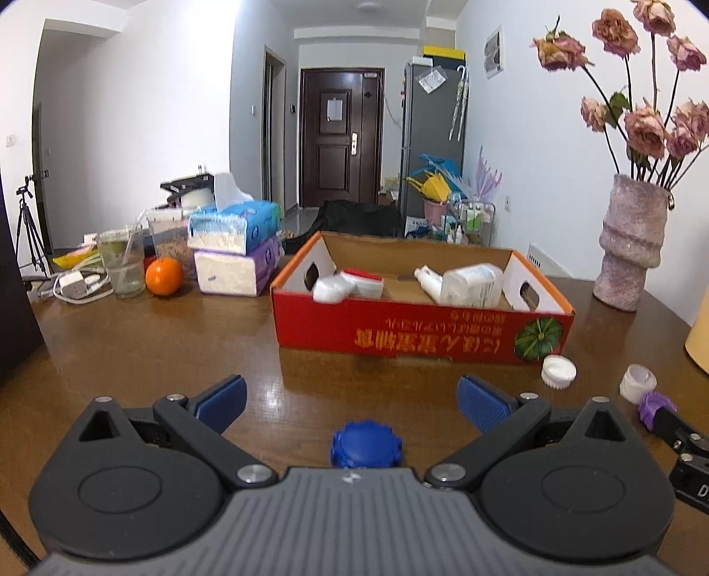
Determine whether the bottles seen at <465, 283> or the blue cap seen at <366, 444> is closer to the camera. the blue cap
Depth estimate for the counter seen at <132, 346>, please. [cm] 34.1 centimetres
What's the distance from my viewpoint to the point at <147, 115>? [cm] 224.1 centimetres
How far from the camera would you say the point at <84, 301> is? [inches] 16.9 inches
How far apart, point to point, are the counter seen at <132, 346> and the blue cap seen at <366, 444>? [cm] 30.9 centimetres
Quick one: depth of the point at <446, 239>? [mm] 2206 millimetres
